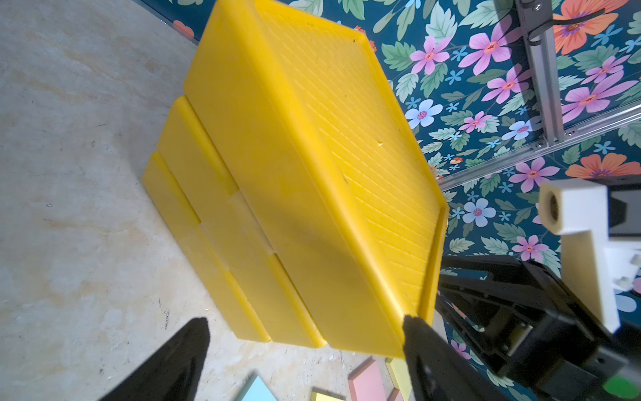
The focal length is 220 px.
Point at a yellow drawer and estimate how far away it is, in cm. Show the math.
Pixel: (159, 181)
Opposite edges: (148, 163), (254, 340)
Size in the image = √((254 - 148)² + (340 - 163)²) = 206 px
Real size ≈ 19.5 cm
Depth = focal length · real size / size in the image = 220 · 19.5 / 206 = 20.8 cm
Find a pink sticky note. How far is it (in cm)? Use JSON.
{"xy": [366, 382], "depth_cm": 38.7}
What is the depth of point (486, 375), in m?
0.630
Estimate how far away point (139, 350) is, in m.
0.209
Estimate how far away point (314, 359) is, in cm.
33.5
